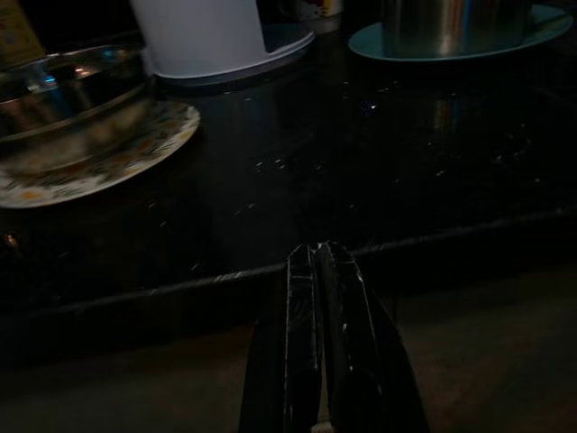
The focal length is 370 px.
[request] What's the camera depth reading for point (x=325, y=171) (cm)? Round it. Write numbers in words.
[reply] Twenty-four centimetres.
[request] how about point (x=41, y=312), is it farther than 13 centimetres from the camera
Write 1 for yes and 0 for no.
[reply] 1
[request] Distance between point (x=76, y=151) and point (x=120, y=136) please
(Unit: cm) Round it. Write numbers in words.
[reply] Four centimetres.
